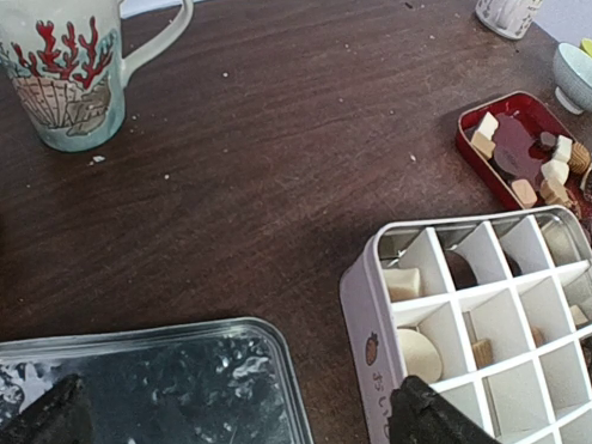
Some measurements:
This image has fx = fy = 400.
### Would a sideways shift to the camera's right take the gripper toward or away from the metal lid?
Away from

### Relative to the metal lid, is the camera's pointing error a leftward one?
No

